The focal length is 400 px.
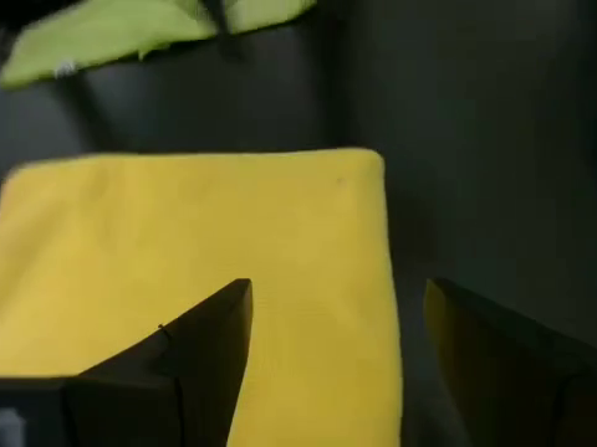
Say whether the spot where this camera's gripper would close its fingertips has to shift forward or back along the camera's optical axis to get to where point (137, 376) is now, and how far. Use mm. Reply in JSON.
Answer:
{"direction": "back", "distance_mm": 52}

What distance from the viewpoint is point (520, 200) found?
18.9cm

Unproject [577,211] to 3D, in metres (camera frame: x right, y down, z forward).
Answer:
(0.126, -0.005, 0.180)

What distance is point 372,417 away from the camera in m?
0.147

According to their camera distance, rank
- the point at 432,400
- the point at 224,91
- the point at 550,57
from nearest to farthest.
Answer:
1. the point at 432,400
2. the point at 550,57
3. the point at 224,91

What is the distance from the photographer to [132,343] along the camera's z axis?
183 mm

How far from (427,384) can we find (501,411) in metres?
0.084

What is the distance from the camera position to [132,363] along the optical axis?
6.1 cm

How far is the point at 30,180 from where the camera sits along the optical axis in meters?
0.261

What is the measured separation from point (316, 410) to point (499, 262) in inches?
3.90

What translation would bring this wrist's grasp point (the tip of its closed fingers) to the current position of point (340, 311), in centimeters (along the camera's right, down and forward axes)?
(0.8, 1.9, 6.4)

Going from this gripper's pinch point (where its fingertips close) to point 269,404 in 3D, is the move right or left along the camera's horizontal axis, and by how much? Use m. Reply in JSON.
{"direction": "left", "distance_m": 0.022}

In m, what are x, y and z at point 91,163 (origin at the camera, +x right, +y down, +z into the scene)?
(-0.136, -0.039, 0.261)

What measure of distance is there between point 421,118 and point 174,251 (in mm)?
158

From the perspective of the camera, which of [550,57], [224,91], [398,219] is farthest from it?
[224,91]

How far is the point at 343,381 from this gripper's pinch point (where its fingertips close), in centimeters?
6.4

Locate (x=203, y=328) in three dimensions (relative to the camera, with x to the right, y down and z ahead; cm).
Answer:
(-1.7, 1.9, 7.3)

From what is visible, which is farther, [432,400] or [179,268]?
[179,268]

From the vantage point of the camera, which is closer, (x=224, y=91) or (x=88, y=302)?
(x=88, y=302)

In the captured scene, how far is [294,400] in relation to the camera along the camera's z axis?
15.6 centimetres

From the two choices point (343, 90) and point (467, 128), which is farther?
point (343, 90)

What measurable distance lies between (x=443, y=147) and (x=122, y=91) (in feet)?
0.810

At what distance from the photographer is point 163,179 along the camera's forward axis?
0.794 ft

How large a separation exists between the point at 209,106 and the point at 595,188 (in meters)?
0.232

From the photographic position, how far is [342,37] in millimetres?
300

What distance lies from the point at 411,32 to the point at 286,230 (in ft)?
0.603

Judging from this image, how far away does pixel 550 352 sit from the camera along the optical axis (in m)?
0.064
